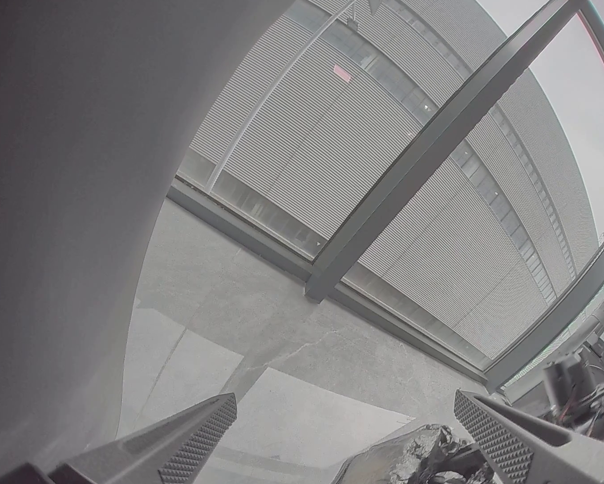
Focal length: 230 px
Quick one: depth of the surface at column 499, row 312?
Somewhere near 36.3 inches.
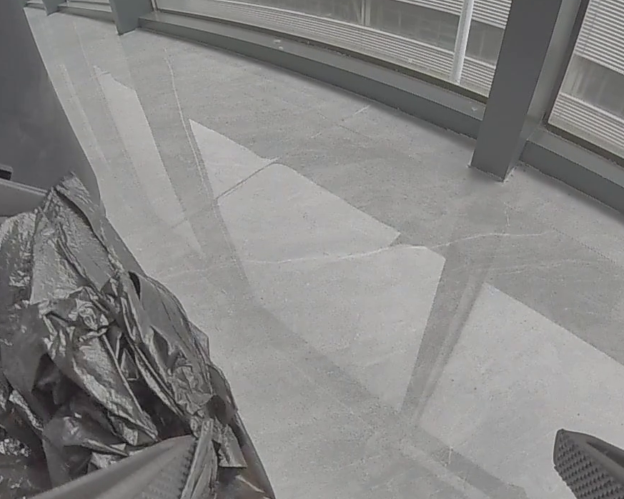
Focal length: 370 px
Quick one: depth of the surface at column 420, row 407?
Somewhere near 13.3 inches.
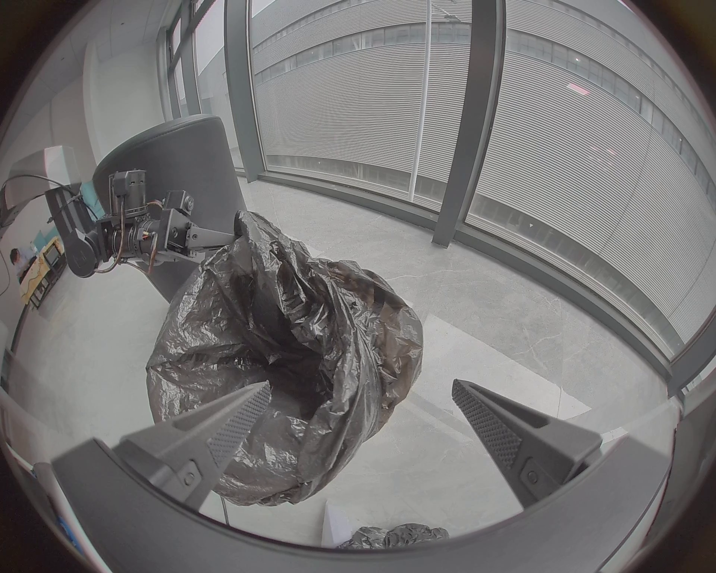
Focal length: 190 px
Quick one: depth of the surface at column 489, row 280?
Somewhere near 21.4 inches.
